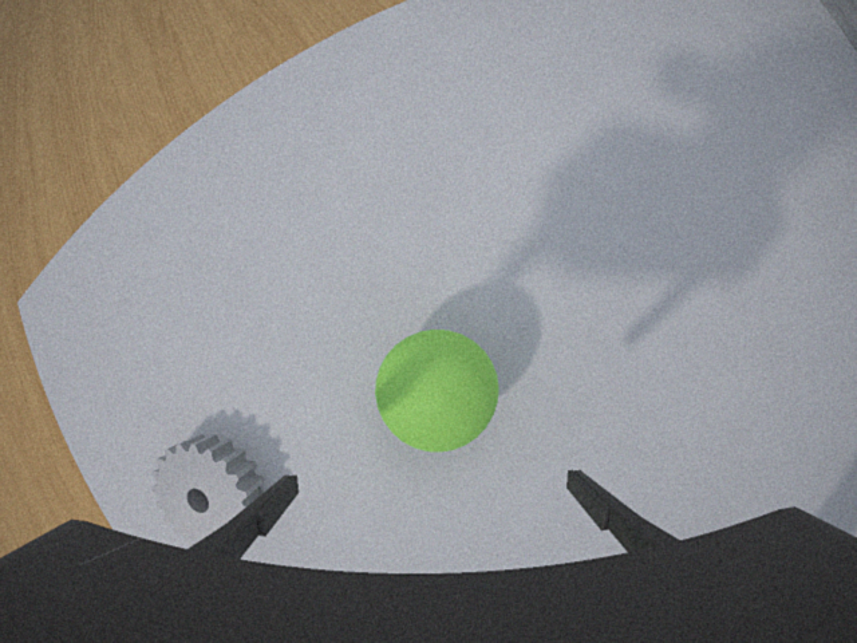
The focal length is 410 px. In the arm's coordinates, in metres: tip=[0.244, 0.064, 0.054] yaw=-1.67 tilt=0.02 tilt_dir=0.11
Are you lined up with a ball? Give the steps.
Ball: pixel (437, 390)
Where the gripper would land: (432, 435)
Gap right in the picture ≈ 0.002 m
Gap up in the picture ≈ 0.028 m
Picture right, in the arm's axes = (cos(yaw), sin(yaw)) = (cos(-1.67), sin(-1.67)) = (-0.099, -0.995)
Picture up, in the arm's axes = (-sin(yaw), cos(yaw)) = (0.995, -0.099)
Move = gap right · picture right + gap up · picture up = 0.002 · (-0.099, -0.995) + 0.028 · (0.995, -0.099) = (0.028, -0.005) m
Goal = tip + move = (0.244, 0.064) + (0.028, -0.005) = (0.272, 0.059) m
Length of the move = √(0.028² + (-0.005)²) = 0.028 m
Lined up (within 0.02 m)? 0.028 ≥ 0.02, so no
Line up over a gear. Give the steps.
Gear: pixel (212, 477)
Where the gripper would land: (432, 435)
Gap right in the picture ≈ -0.103 m
Gap up in the picture ≈ -0.018 m
Picture right, in the arm's axes = (cos(yaw), sin(yaw)) = (cos(-1.67), sin(-1.67)) = (-0.099, -0.995)
Picture up, in the arm's axes = (-sin(yaw), cos(yaw)) = (0.995, -0.099)
Move = gap right · picture right + gap up · picture up = -0.103 · (-0.099, -0.995) + (-0.018) · (0.995, -0.099) = (-0.008, 0.104) m
Goal = tip + move = (0.244, 0.064) + (-0.008, 0.104) = (0.236, 0.168) m
Length of the move = √((-0.008)² + 0.104²) = 0.104 m
Lined up before the move (within 0.02 m)? 0.104 ≥ 0.02, so no
